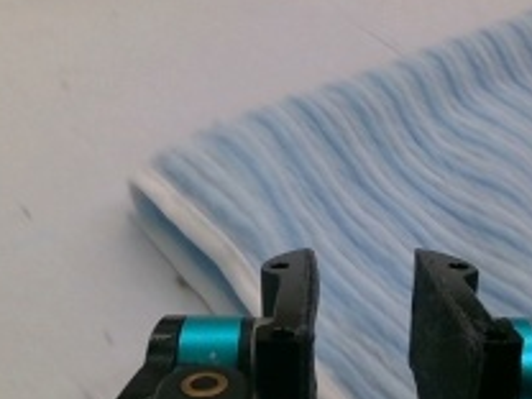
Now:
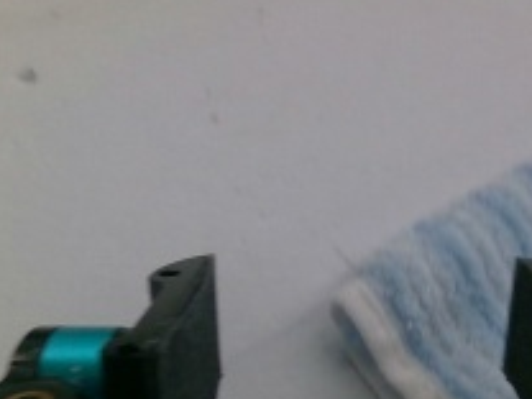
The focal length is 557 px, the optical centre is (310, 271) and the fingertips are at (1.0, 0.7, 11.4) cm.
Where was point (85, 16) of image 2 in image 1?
out of view
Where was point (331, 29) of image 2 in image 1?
[166, 22]
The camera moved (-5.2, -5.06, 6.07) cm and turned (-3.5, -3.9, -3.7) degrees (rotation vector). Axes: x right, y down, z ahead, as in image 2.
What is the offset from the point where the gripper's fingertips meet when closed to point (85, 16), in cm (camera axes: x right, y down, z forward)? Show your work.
Same point in image 1: out of view, so can't triangulate
Depth ≈ 19.0 cm
Right of the camera = (x − centre x) × depth / focal length = (85 − 310) × 19.0 / 557 = -7.7 cm
Down from the camera = (y − centre y) × depth / focal length = (16 − 271) × 19.0 / 557 = -8.7 cm
From the fingertips = (right, down, depth) − fingertips = (-7.7, -8.7, 19.0) − (1.0, 0.7, 11.4) = (-8.7, -9.4, 7.6) cm
Between the fingers? no
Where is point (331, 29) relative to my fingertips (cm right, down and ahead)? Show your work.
Same point in image 1: (166, 22)
Lens distortion: small
Without the rotation = (166, 22) rotated by (3.5, 3.9, 3.7) degrees = (220, -24)
Shift in x = 220 − 331 = -111 px
Pixels from centre = 220 − 310 = -90 px
Depth = (focal length × move right − pixels from centre × move ahead) / shift = (557 × (-5.2) − (-90) × 6.07) / (-111) = (-2896.4 − (-546.3)) / (-111) = -2350.1 / (-111) = 21.2 cm
Right of the camera = (x − centre x) × depth / focal length = (331 − 310) × 21.2 / 557 = 0.8 cm
Down from the camera = (y − centre y) × depth / focal length = (29 − 271) × 21.2 / 557 = -9.2 cm
From the fingertips = (right, down, depth) − fingertips = (0.8, -9.2, 21.2) − (1.0, 0.7, 11.4) = (-0.2, -9.9, 9.8) cm
Between the fingers? no
